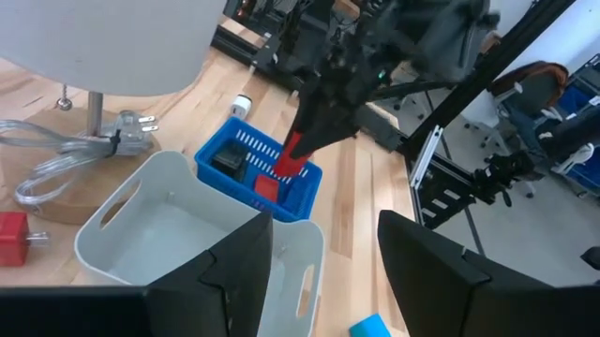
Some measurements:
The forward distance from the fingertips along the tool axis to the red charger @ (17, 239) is 103 millimeters.
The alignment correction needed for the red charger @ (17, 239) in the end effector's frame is 231 millimeters left and 73 millimeters down.
